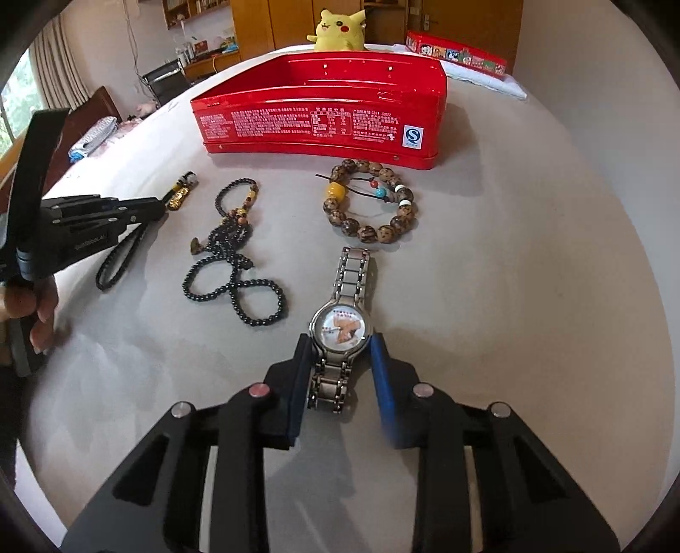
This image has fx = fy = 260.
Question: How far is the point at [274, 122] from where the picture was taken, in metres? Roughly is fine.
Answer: 0.19 m

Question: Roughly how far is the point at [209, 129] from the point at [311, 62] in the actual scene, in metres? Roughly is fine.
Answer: 0.22 m

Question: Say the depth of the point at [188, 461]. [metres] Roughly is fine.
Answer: 0.05 m

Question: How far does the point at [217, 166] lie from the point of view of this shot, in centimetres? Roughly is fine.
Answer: 22 cm

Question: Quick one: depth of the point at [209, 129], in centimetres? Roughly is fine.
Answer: 21 cm

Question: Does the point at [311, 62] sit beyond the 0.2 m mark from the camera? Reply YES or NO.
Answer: YES

